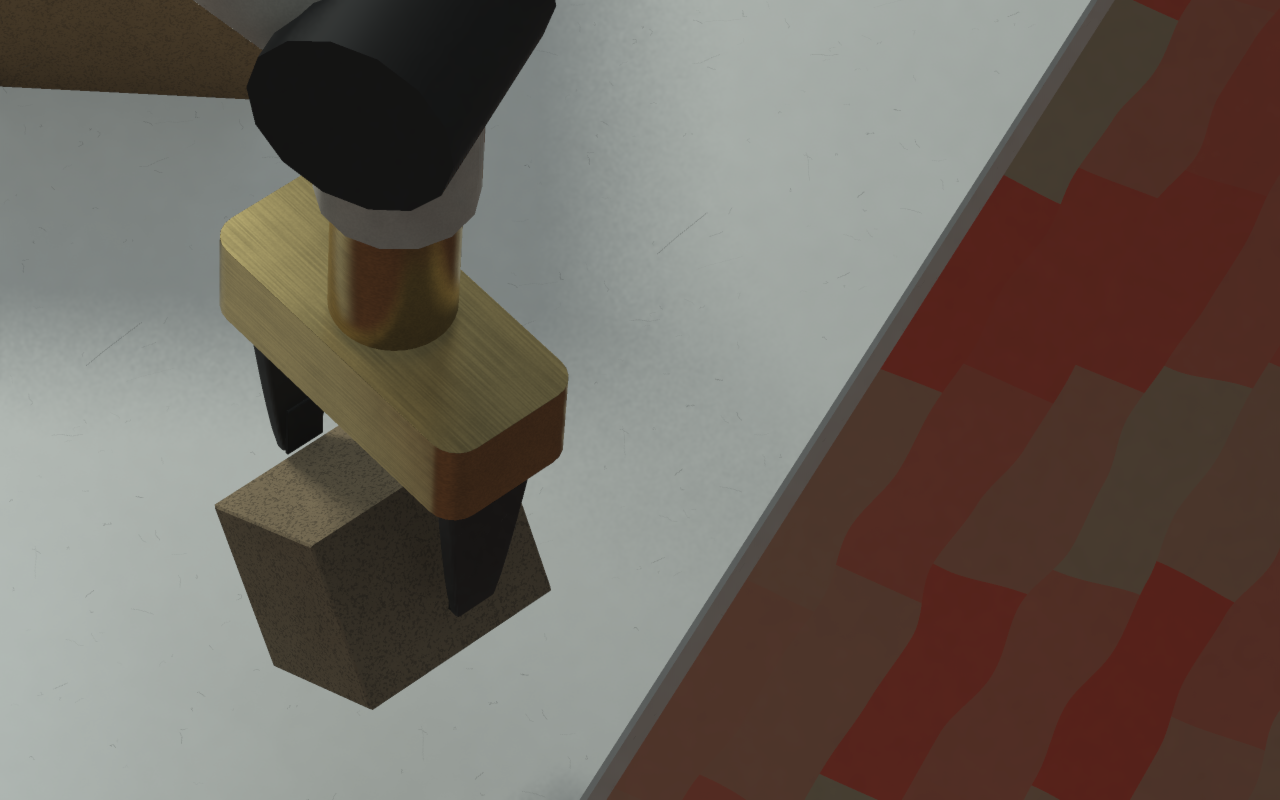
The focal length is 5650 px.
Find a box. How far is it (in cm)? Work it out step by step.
Position in the image: (358, 573)
Endpoints: (308, 445), (446, 660)
Size in the image = √((446 - 308)² + (660 - 445)²) = 255 px
Real size ≈ 9.5 cm
Distance from the camera = focal length × real size / size in the image = 5650 × 9.5 / 255 = 210.5 cm
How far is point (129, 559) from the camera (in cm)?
219.1
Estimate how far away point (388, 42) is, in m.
1.809
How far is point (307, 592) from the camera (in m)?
2.031
